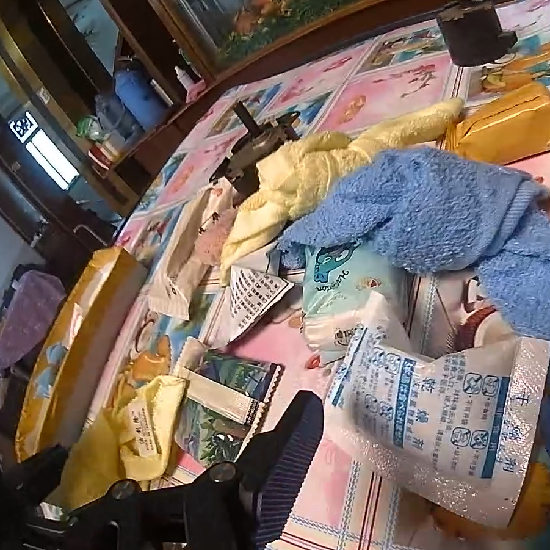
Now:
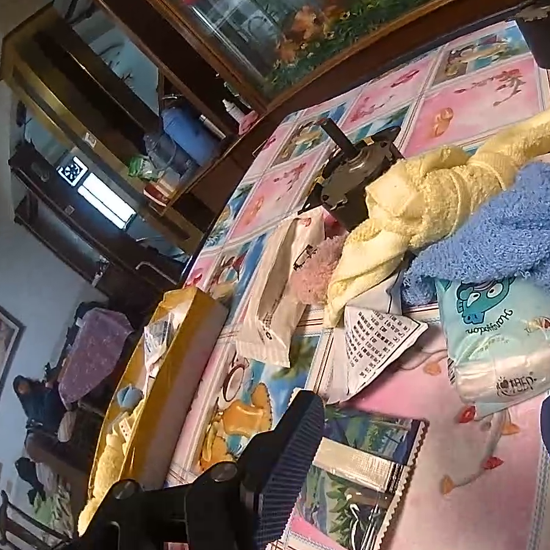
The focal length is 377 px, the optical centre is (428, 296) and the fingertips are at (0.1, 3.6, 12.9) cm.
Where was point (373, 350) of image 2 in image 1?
[249, 304]
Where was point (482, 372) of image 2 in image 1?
[323, 323]
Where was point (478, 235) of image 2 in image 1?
[328, 207]
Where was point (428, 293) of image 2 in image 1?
[299, 258]
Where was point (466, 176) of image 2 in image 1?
[339, 158]
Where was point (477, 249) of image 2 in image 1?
[326, 219]
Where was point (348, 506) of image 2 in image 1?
[215, 435]
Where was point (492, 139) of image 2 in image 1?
[376, 127]
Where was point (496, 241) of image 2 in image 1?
[338, 212]
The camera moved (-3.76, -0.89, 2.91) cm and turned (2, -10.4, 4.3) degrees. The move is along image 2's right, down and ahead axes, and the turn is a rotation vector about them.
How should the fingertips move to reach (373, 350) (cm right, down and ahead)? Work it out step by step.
Match in image 1: (249, 304)
Lens distortion: too large to triangulate
Estimated depth ≈ 18.8 cm
Right of the camera = (x − centre x) × depth / focal length = (373 − 428) × 18.8 / 377 = -2.7 cm
Down from the camera = (y − centre y) × depth / focal length = (350 − 296) × 18.8 / 377 = 2.7 cm
From the fingertips = (right, down, depth) − fingertips = (-2.7, 2.7, 18.8) − (0.1, 3.6, 12.9) = (-2.8, -0.9, 5.9) cm
If I closed now, would that point be between the fingertips? no
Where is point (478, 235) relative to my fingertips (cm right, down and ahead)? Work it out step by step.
Match in image 1: (328, 207)
Lens distortion: small
Corrected for the turn = (328, 207) rotated by (-2, 10.4, -4.3) degrees = (393, 228)
Parallax in x = 393 − 478 = -85 px
Pixels from centre = 393 − 428 = -35 px
Depth = (focal length × move right − pixels from centre × move ahead) / parallax = (377 × (-3.76) − (-35) × 2.91) / (-85) = (-1417.52 − (-101.85)) / (-85) = -1315.67 / (-85) = 15.5 cm
Right of the camera = (x − centre x) × depth / focal length = (478 − 428) × 15.5 / 377 = 2.1 cm
Down from the camera = (y − centre y) × depth / focal length = (235 − 296) × 15.5 / 377 = -2.5 cm
From the fingertips = (right, down, depth) − fingertips = (2.1, -2.5, 15.5) − (0.1, 3.6, 12.9) = (2.0, -6.1, 2.6) cm
If I closed now, would that point be between the fingertips? no
